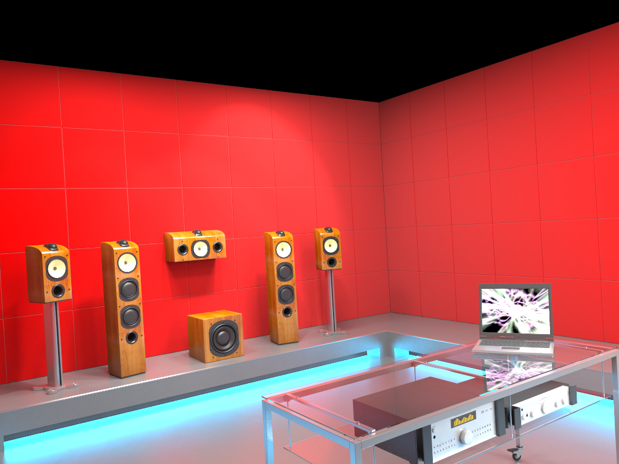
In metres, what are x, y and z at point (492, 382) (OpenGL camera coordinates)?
(0.69, -0.56, -2.01)

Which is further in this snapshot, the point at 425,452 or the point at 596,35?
the point at 596,35

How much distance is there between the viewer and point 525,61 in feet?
15.7

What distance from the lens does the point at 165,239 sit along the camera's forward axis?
15.8ft

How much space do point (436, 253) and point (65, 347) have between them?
145 inches

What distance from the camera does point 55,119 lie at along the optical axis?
14.3ft

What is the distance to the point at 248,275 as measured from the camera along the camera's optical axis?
210 inches

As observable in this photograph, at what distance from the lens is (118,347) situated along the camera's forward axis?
4.06m

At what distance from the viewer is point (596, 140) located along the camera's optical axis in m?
4.29

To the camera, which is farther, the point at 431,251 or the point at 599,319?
the point at 431,251

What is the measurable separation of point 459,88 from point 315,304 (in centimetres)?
268

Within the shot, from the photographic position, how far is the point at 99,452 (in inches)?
130

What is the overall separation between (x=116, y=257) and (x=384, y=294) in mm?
3308

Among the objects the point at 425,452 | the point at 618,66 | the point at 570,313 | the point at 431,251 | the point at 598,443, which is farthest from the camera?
the point at 431,251

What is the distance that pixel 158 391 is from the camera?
3988mm

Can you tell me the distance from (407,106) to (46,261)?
402 centimetres

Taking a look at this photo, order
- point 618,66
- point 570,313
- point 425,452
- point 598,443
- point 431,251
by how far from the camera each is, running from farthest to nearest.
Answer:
point 431,251 → point 570,313 → point 618,66 → point 598,443 → point 425,452

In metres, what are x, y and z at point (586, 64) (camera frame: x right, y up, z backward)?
(2.24, 1.35, -4.33)

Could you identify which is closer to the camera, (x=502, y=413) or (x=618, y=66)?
(x=502, y=413)

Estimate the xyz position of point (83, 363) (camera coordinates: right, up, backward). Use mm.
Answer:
(-1872, -1087, -4434)

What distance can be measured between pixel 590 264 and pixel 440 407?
3.23m

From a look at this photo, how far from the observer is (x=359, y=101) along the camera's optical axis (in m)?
6.20

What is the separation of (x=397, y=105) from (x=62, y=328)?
4.14m
